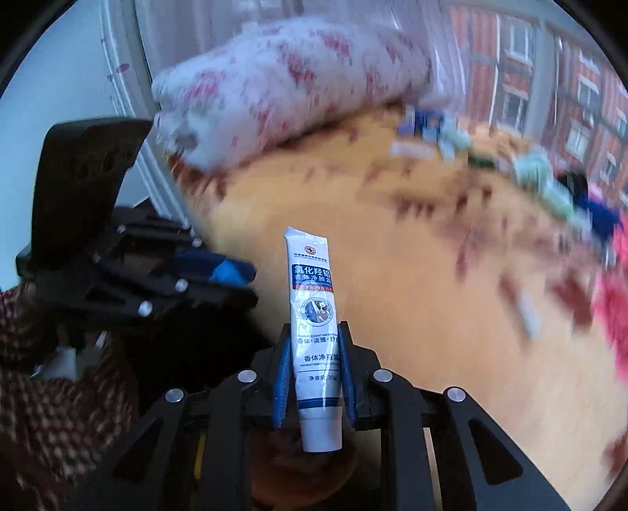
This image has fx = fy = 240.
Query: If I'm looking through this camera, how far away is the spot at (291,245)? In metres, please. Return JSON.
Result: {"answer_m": 0.136}
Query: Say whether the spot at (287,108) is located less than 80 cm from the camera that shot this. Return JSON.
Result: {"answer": true}
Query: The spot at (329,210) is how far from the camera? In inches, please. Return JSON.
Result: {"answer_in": 10.6}
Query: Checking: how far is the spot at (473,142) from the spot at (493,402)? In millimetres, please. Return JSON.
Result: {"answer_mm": 522}
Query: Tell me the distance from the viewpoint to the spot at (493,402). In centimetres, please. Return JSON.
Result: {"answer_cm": 11.8}
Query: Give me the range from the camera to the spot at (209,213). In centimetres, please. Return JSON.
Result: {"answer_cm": 29.3}
